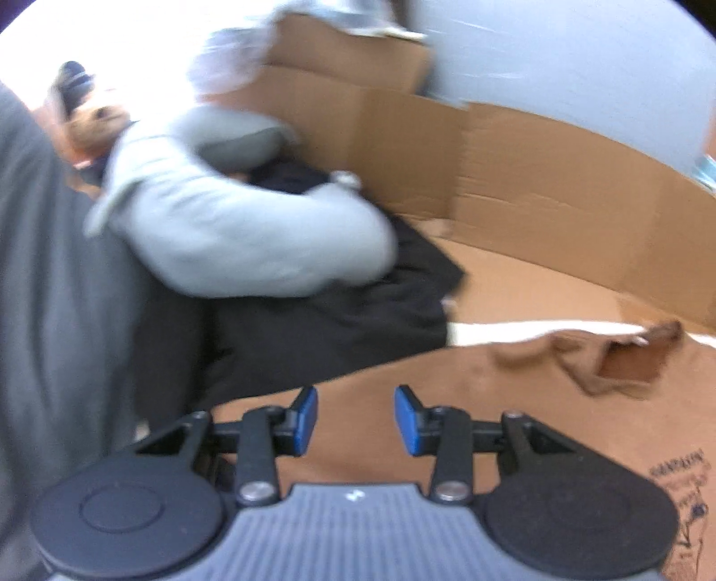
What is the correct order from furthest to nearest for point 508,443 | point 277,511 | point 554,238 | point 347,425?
point 554,238 > point 347,425 > point 508,443 > point 277,511

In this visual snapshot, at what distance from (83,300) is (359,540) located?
257 millimetres

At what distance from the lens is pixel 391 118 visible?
0.348 m

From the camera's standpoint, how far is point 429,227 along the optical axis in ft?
1.618

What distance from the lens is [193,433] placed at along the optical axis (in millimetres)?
77

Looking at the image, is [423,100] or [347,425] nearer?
[347,425]

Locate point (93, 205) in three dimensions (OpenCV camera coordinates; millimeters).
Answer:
(-225, -89, 202)

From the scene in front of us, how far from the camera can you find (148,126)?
0.236 meters

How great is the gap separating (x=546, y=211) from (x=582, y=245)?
79mm

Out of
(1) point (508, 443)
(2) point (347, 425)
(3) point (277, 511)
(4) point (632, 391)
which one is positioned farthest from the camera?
(4) point (632, 391)

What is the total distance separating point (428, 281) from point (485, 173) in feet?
0.547

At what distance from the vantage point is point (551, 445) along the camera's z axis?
74 mm

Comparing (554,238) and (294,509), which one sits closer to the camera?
(294,509)

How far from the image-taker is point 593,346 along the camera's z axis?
1.073 ft

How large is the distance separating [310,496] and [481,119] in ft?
1.322

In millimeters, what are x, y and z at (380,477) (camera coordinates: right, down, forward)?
(17, 133, 240)

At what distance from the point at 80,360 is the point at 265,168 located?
0.302 m

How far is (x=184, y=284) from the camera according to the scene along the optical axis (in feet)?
0.745

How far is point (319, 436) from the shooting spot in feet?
0.774

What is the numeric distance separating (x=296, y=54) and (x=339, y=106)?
0.085 m

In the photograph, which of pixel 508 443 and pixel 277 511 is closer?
pixel 277 511

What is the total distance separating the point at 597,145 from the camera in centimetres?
28.1

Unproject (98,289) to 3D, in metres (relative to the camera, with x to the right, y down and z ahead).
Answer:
(-0.203, -0.017, 0.199)
